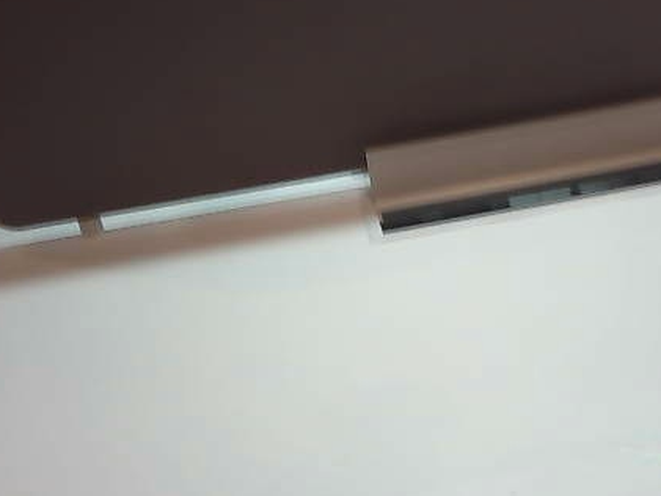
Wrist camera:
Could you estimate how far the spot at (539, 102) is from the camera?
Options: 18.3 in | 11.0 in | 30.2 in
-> 30.2 in
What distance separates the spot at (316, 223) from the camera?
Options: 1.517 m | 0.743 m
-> 0.743 m
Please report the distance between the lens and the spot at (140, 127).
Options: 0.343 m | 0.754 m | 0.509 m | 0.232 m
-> 0.754 m
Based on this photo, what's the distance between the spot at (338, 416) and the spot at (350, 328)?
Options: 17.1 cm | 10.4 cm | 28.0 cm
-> 10.4 cm
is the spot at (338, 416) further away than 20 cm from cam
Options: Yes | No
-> Yes
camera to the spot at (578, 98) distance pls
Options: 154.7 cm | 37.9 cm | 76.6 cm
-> 76.6 cm
